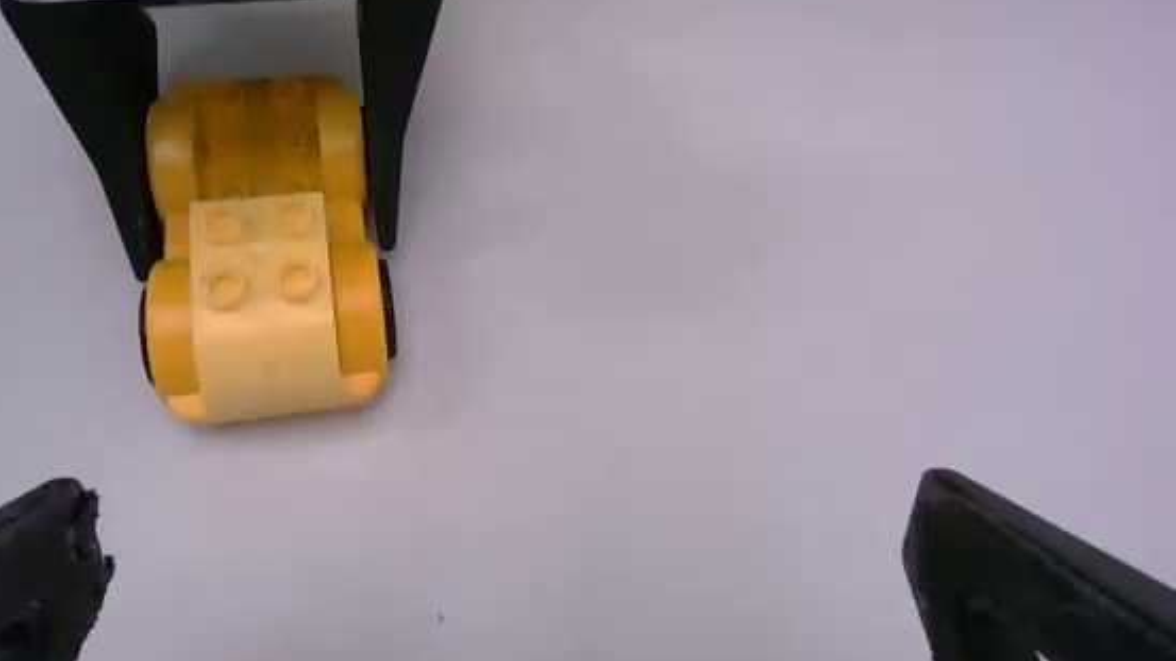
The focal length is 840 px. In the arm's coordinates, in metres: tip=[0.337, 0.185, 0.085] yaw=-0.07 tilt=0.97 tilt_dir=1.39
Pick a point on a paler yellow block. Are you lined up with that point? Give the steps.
Paler yellow block: pixel (266, 304)
Going straight down, the gripper lands at: (430, 606)
Offset right in the image ≈ -0.042 m
Offset up in the image ≈ 0.060 m
Image right, in the arm's axes = (cos(yaw), sin(yaw)) = (cos(-0.07), sin(-0.07)) = (0.998, -0.070)
Image up, in the arm's axes = (-sin(yaw), cos(yaw)) = (0.070, 0.998)
Move = offset right × image right + offset up × image up = -0.042 × (0.998, -0.070) + 0.060 × (0.070, 0.998) = (-0.038, 0.063) m
New position = tip + move = (0.337, 0.185) + (-0.038, 0.063) = (0.299, 0.248) m
Length of the move = √((-0.038)² + 0.063²) = 0.074 m
Lined up (within 0.02 m)? 0.074 ≥ 0.02, so no
